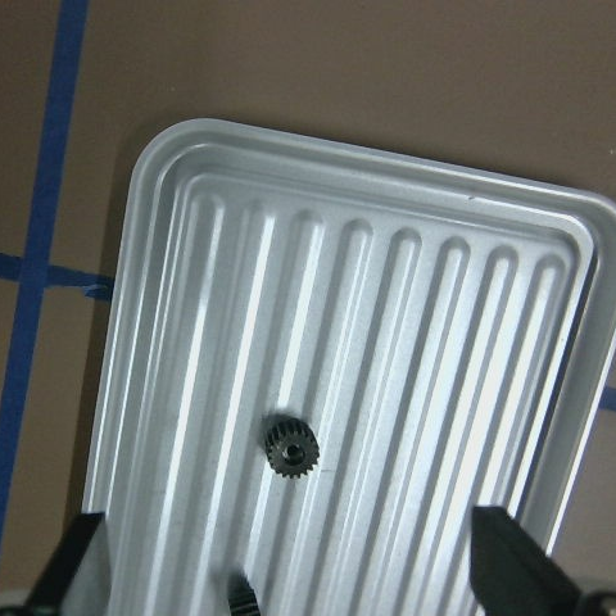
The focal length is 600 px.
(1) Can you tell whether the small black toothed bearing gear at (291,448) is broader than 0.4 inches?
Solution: yes
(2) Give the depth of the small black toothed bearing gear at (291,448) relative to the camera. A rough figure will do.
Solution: 25 centimeters
